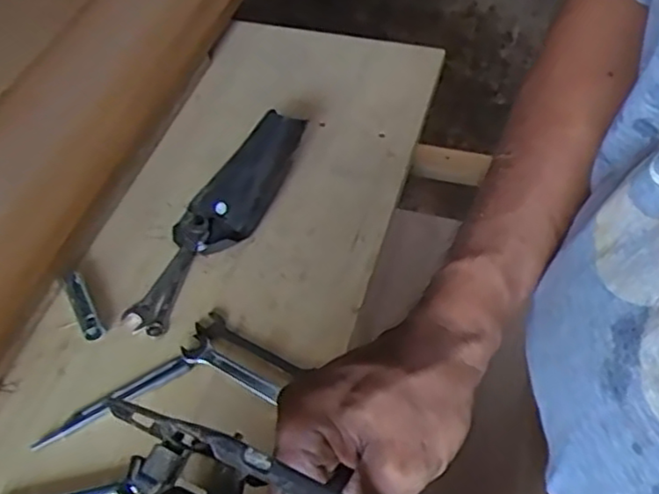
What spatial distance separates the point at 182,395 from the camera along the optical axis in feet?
1.897

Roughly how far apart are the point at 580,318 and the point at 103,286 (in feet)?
1.642

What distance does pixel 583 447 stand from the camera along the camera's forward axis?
0.270 meters

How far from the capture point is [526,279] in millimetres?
323

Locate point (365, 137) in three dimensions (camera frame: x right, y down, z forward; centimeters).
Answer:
(4.1, -12.4, 77.4)

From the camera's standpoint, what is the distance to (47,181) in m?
0.791

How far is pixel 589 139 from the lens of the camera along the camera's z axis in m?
0.326

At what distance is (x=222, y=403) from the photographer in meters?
0.569

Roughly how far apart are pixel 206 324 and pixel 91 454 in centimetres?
14.5

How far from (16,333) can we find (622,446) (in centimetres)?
53.9

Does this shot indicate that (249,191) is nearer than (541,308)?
No

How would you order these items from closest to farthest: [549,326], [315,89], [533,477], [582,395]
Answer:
[582,395] → [549,326] → [533,477] → [315,89]

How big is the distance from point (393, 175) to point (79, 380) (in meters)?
0.374

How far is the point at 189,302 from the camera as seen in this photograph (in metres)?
0.639

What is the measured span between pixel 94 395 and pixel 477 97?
62.94 inches

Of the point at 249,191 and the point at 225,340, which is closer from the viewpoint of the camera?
the point at 225,340

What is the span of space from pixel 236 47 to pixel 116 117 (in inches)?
7.13

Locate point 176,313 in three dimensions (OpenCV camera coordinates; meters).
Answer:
(-0.142, 0.062, 0.632)

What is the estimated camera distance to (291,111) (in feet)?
2.666

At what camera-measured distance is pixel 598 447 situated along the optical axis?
0.851ft

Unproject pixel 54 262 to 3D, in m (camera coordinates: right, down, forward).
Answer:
(-0.260, 0.015, 0.644)

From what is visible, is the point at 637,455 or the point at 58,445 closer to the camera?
the point at 637,455

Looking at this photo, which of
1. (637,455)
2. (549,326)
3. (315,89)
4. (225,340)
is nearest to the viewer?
(637,455)
